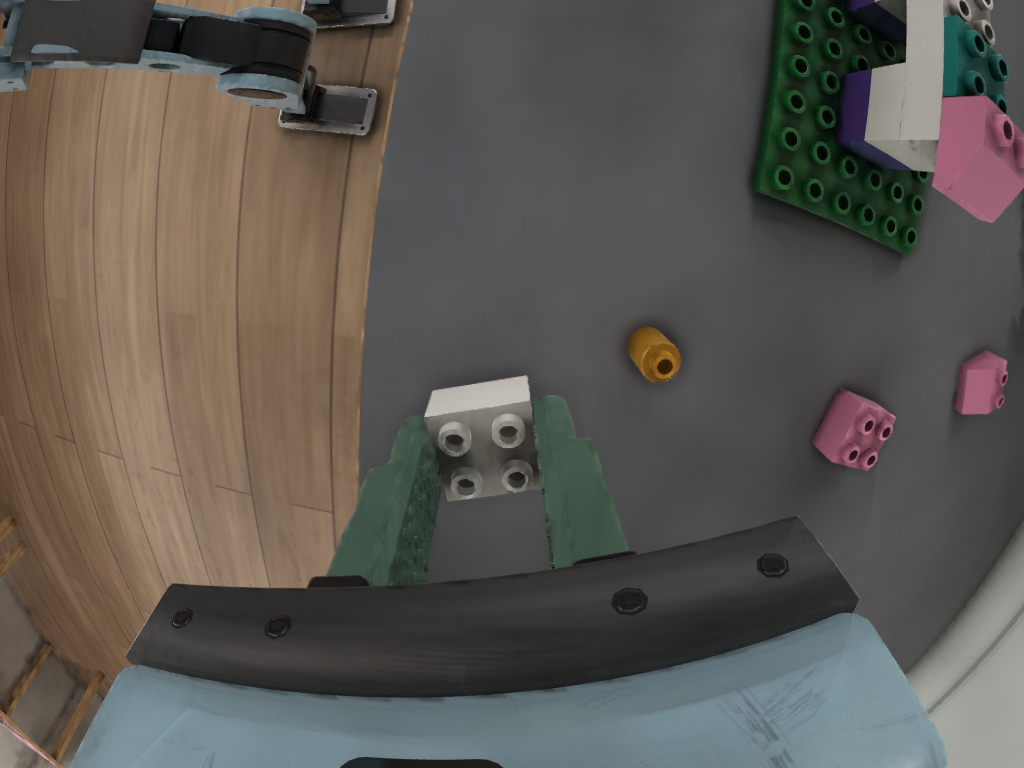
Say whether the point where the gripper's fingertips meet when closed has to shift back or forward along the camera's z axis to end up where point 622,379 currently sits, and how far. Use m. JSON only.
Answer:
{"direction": "forward", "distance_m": 0.034}

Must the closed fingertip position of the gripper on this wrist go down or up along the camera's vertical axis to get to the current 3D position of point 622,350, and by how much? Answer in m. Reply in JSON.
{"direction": "up", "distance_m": 0.029}

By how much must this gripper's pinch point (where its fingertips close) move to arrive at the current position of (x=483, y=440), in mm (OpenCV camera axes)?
(0, 1, -13)

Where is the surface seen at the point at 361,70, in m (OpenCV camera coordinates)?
(-0.288, -0.600, 0.725)

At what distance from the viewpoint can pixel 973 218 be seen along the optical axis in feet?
0.506

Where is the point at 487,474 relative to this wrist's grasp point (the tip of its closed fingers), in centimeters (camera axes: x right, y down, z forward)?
(0.1, 1.2, -0.8)

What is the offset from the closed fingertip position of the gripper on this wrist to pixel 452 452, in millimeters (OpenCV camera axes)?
(-9, 4, -16)

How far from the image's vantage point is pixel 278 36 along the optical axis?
324 mm

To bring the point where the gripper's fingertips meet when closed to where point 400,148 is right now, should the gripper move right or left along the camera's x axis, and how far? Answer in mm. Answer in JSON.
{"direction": "left", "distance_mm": 31}

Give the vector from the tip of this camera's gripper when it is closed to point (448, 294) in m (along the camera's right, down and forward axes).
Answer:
(-0.015, -0.049, 0.019)

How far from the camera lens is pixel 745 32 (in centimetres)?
13.0

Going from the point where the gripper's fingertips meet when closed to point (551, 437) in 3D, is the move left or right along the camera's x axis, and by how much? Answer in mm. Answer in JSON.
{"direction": "right", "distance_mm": 18}

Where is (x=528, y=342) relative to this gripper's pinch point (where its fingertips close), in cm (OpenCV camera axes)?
(1.4, -3.2, 2.7)

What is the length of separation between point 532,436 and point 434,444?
0.097 feet

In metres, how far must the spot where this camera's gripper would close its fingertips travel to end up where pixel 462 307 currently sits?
0.050

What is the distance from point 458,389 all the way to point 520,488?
0.122 ft

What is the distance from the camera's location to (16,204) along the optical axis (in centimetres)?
72.8

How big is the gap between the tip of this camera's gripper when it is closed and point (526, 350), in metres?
0.043

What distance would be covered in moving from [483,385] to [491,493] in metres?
0.035

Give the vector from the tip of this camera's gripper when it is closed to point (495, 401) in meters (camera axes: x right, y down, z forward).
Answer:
(0.003, -0.011, -0.014)
